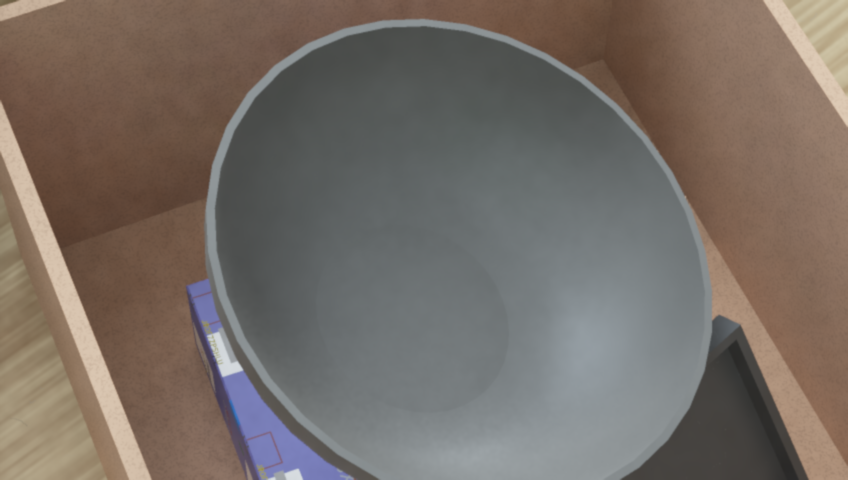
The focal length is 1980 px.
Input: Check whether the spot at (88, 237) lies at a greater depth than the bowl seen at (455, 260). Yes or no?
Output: Yes.
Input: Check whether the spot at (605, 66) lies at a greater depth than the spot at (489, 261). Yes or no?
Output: Yes.
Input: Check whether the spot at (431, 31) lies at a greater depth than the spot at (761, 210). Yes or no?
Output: No.
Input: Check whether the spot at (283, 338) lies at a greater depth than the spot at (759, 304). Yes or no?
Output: No.
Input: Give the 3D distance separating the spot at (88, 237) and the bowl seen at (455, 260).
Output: 22.1 cm.
